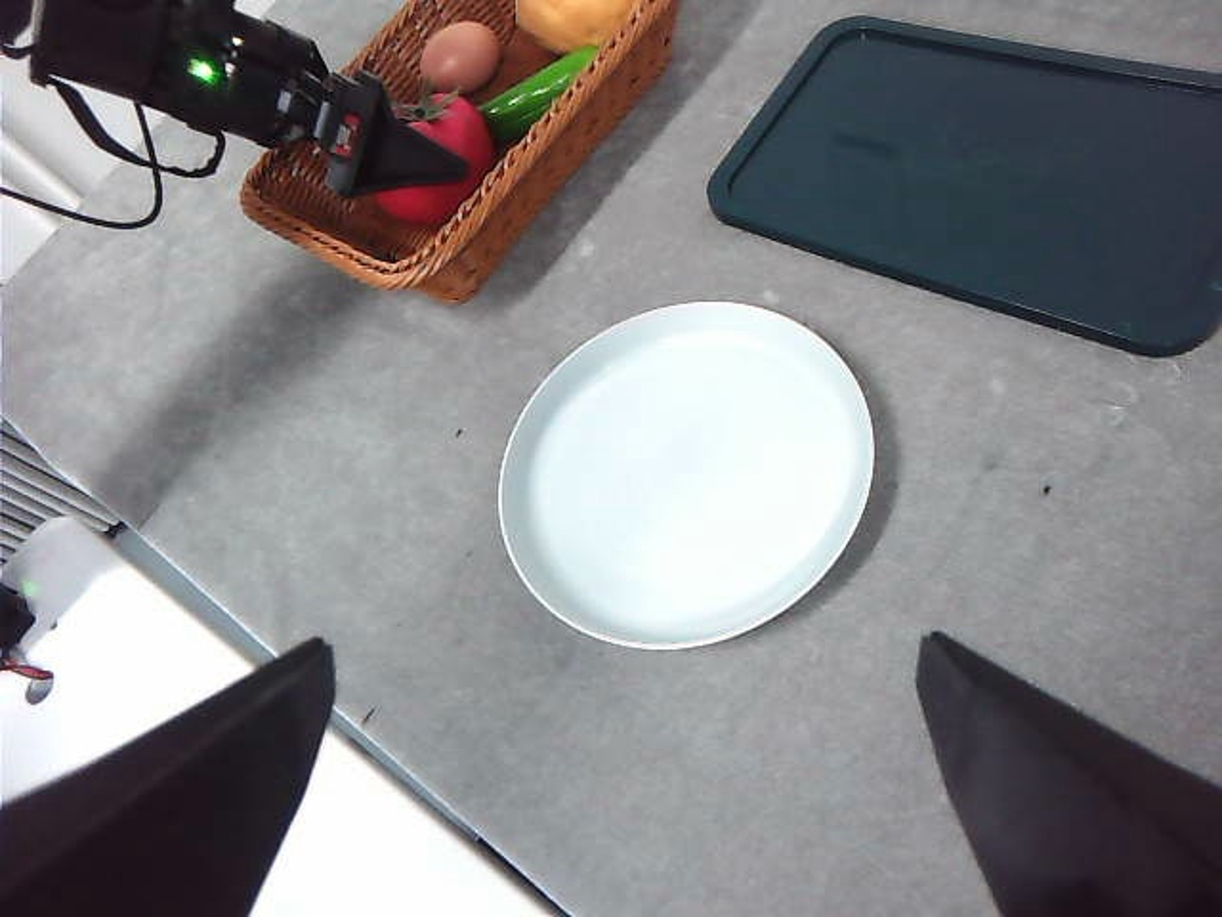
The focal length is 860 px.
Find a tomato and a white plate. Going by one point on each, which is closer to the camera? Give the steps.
Tomato: pixel (451, 123), depth ≈ 50.0 cm
White plate: pixel (690, 467), depth ≈ 42.7 cm
Compare the depths: 42.7 < 50.0
Answer: white plate
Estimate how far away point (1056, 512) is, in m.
0.364
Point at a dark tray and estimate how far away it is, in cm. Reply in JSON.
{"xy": [1020, 180], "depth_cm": 44.1}
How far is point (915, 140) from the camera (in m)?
0.475
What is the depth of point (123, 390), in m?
0.607
